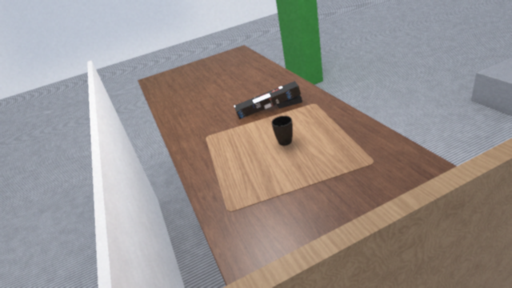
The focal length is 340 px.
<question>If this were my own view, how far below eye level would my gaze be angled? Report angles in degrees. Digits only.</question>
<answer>34</answer>
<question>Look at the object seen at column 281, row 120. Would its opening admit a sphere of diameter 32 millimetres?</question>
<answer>yes</answer>
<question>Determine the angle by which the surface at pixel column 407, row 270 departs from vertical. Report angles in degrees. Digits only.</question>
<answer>0</answer>
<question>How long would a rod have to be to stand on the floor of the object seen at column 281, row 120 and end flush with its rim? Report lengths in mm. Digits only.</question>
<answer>74</answer>
